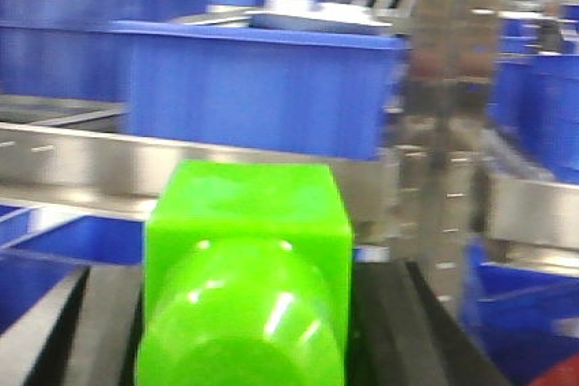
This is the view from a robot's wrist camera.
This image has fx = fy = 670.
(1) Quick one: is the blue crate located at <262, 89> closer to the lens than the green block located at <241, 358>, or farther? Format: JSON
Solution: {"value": "farther"}
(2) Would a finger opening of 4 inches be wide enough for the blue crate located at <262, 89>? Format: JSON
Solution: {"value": false}
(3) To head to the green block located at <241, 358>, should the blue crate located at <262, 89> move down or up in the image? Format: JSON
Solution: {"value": "down"}
